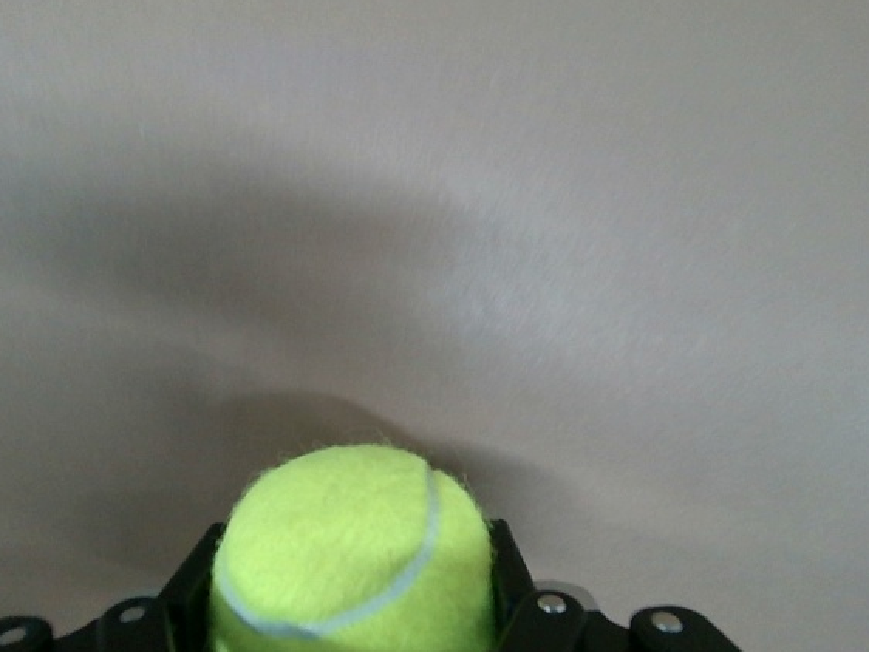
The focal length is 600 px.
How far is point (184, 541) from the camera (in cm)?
17.8
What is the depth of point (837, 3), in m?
0.174
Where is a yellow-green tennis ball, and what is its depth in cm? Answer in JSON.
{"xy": [353, 589], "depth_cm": 11.1}
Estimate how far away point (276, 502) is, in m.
0.126
